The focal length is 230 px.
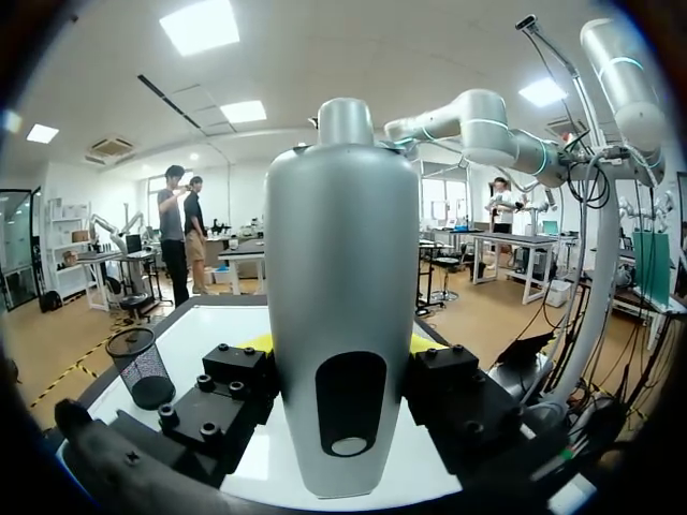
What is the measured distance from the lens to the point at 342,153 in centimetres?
6.6

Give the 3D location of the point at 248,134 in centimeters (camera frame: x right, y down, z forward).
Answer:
(-163.3, -201.3, 329.4)

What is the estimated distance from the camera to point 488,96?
0.34m

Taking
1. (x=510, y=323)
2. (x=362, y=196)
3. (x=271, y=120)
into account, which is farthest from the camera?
(x=271, y=120)

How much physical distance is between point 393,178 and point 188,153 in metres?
5.03

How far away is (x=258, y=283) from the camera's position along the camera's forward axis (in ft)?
10.94

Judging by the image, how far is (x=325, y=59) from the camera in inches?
65.28

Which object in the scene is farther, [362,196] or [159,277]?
[159,277]

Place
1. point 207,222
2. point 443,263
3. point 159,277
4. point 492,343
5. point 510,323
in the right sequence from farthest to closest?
point 207,222 > point 159,277 > point 443,263 > point 510,323 > point 492,343

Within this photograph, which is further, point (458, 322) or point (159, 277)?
point (159, 277)

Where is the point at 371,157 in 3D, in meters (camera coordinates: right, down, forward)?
(0.009, -0.030, 0.067)

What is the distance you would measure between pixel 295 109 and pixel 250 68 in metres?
1.23

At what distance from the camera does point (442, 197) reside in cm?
503.7

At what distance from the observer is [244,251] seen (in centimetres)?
164.8

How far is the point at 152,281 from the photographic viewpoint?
298.1 centimetres

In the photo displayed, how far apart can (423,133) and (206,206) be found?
542.8cm

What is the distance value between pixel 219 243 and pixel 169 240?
1834 millimetres

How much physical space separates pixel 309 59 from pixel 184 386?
2533mm

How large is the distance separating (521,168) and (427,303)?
2111mm

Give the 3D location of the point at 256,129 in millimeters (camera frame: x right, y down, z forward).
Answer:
(-1493, -2091, 3273)

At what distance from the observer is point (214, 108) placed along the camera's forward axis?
7.456ft

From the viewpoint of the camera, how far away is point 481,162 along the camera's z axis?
1.408 ft
